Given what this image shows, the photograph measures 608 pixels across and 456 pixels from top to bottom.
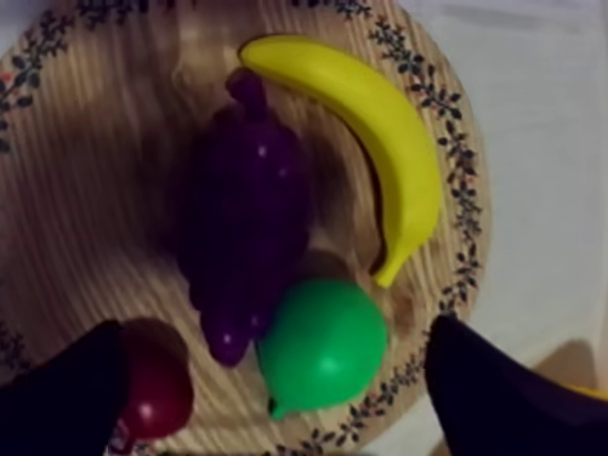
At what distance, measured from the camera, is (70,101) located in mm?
191

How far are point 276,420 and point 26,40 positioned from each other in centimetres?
23.8

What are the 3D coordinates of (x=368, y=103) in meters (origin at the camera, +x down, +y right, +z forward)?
(-0.058, 0.030, 0.213)

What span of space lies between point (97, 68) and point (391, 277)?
0.187 metres

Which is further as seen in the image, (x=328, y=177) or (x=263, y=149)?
(x=328, y=177)

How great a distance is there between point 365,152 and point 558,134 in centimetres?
17.4

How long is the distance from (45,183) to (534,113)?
30.9 centimetres

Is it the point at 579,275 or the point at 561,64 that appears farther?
the point at 579,275

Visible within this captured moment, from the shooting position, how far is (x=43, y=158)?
19.1 centimetres

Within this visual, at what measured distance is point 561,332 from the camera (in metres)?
0.358

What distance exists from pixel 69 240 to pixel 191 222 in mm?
64

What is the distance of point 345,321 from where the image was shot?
203mm

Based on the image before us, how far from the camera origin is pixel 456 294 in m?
0.285

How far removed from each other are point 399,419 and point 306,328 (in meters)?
0.145

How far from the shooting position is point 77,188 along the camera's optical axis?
20.0cm

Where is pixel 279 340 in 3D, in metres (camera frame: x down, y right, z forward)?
(0.049, -0.011, 0.204)

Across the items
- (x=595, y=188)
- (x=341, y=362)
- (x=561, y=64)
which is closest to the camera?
(x=341, y=362)

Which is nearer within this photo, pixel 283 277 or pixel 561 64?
pixel 283 277

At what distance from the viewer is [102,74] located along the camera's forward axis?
0.195 m

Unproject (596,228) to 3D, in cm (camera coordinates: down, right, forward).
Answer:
(0.0, 25.4, 35.3)

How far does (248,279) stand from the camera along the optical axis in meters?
0.185

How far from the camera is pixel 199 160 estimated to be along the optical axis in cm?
19.5

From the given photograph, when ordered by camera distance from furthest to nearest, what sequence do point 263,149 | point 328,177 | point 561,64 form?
point 561,64, point 328,177, point 263,149
